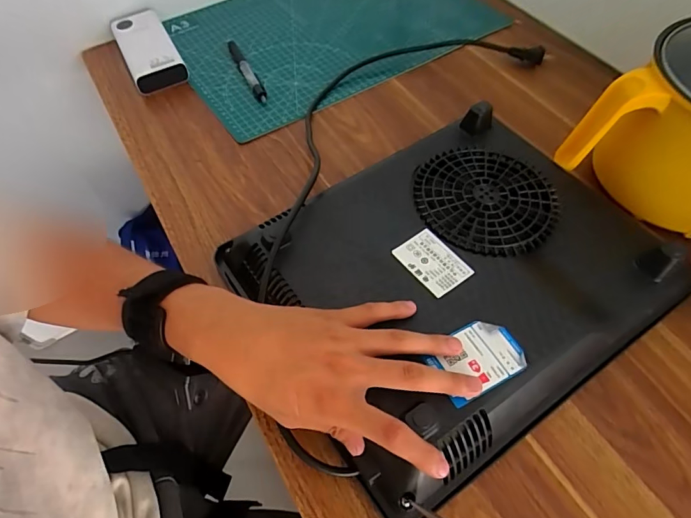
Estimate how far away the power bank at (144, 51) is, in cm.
57.8
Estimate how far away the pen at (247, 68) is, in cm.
56.2
